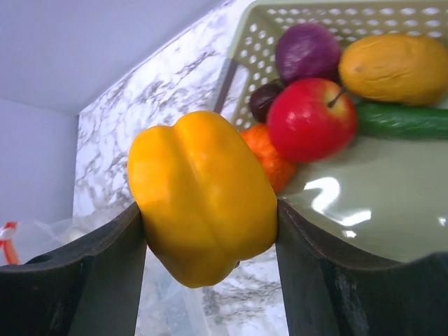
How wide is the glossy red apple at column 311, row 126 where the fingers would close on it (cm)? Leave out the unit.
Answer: 7.9
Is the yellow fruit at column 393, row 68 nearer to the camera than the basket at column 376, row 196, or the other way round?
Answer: yellow fruit
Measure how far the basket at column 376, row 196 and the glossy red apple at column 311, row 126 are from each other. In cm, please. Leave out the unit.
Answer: 9.8
